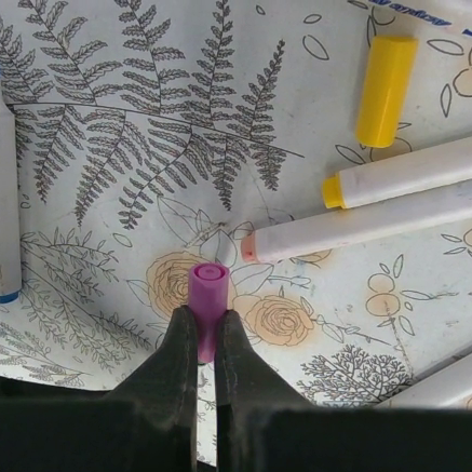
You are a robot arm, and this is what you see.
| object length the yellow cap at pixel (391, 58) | 3 cm |
